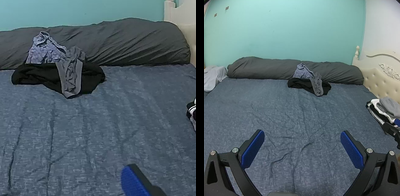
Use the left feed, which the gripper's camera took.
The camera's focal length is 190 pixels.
> How far from the camera would you say the spot at column 117, row 107 is?
741 millimeters
> Who's farther from the camera here, the spot at column 195, row 156 or the spot at column 193, row 136?
the spot at column 193, row 136
> For my depth test, please say which of the spot at column 113, row 87 and the spot at column 148, row 117 is the farther object.
the spot at column 113, row 87
> Please tell me whether the spot at column 93, row 24 or the spot at column 15, row 119 is farther from the camera.
the spot at column 93, row 24
> How far apart are the spot at column 113, row 87 and the spot at column 93, row 24 in real space, point to point?
530 millimeters
> How far off is the spot at column 117, row 107 from the spot at column 193, row 136?
316 millimeters
